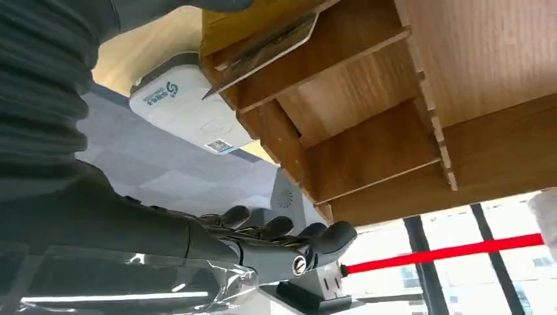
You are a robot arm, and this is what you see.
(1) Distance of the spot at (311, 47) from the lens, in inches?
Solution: Its depth is about 6.2 in.
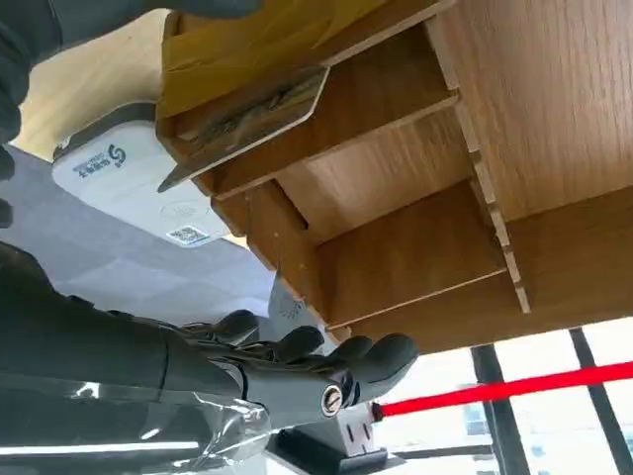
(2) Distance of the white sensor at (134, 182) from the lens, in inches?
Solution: Its depth is about 9.8 in.
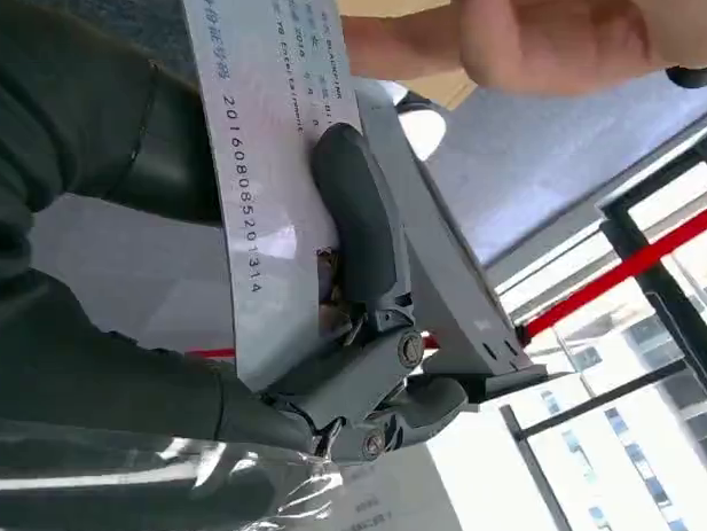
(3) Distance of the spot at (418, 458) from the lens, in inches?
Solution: Its depth is about 116.8 in.
